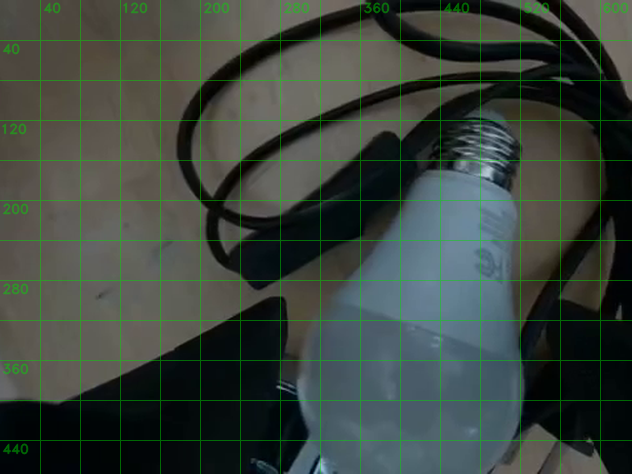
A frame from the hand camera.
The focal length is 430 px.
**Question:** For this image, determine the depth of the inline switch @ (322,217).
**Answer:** From the lens, the inline switch @ (322,217) is about 12.9 cm away.

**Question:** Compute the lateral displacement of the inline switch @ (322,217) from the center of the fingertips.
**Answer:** For the fingers to line up with the inline switch @ (322,217), the hand should shift 2.6 cm left.

